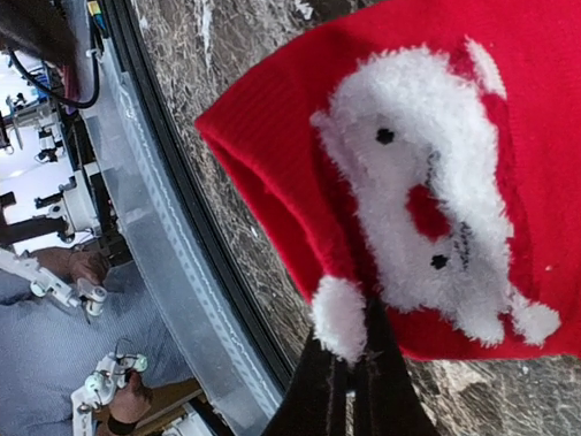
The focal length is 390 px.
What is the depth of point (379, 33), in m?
0.070
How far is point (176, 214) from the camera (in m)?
0.254
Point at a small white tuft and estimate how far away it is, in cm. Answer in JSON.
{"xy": [338, 303], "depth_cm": 6.8}
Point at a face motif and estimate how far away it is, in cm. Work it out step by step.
Position in the image: (407, 132)
Endpoints: (362, 229), (494, 177)
Size in the image = sqrt((494 - 362)^2 + (229 - 177)^2) = 142 px
Real size: about 2.7 cm
Depth = focal length * real size / size in the image = 390 * 2.7 / 142 = 7.4 cm
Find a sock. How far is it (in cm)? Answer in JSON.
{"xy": [489, 150], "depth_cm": 6.5}
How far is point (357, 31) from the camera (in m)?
0.072
